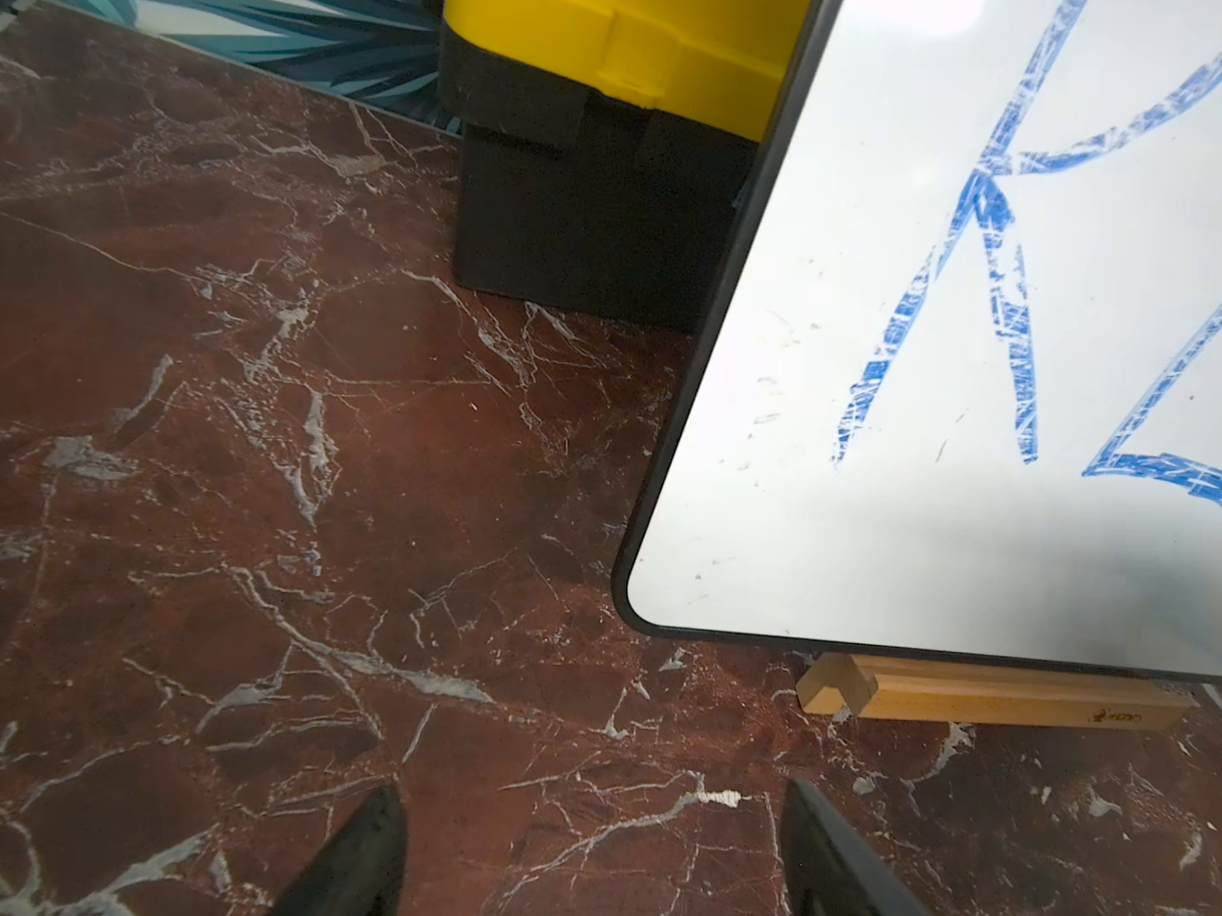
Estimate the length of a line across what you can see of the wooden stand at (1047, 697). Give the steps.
Actual size ~ 19.4 cm
Edges: (798, 682), (1190, 707)
Apparent size = sqrt((1190 - 798)**2 + (707 - 682)**2) = 393 px
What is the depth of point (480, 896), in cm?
20.0
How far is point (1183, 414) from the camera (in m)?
0.202
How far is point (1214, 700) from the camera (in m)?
0.380
